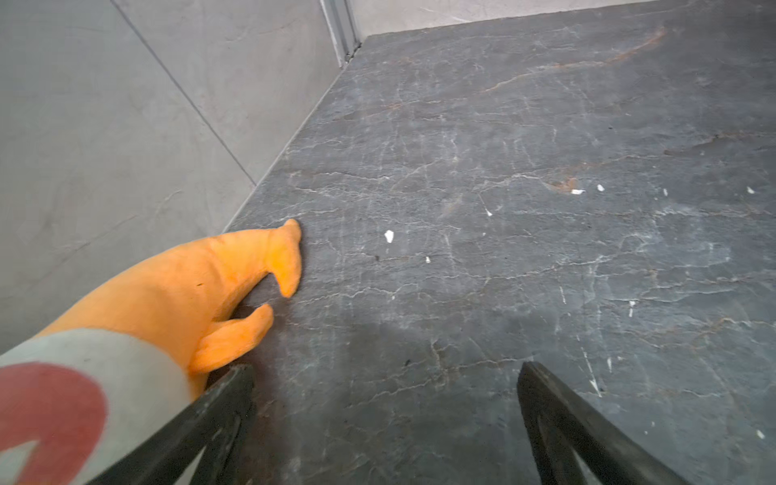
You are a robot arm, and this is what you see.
Query: Is the orange plush toy at <176, 294> positioned less than 0.09 m from the arm's fingertips? Write 1 for yes and 0 for no.
Result: 0
